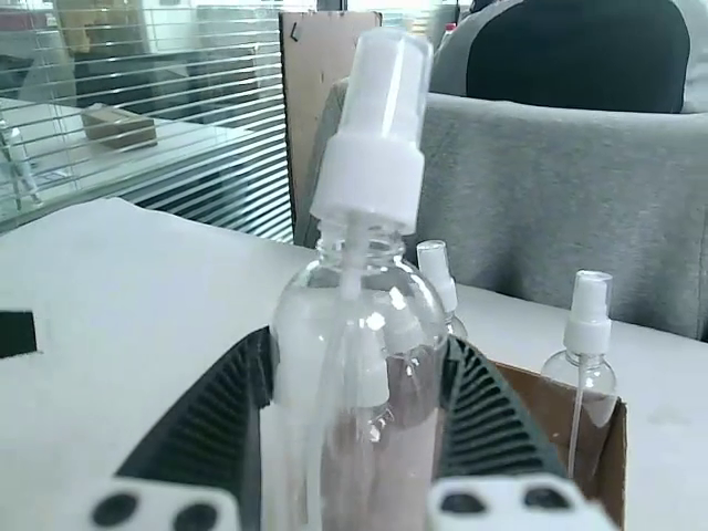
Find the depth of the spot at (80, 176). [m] 0.877m.
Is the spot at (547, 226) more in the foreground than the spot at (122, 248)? Yep.
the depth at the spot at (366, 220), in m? 0.109m.
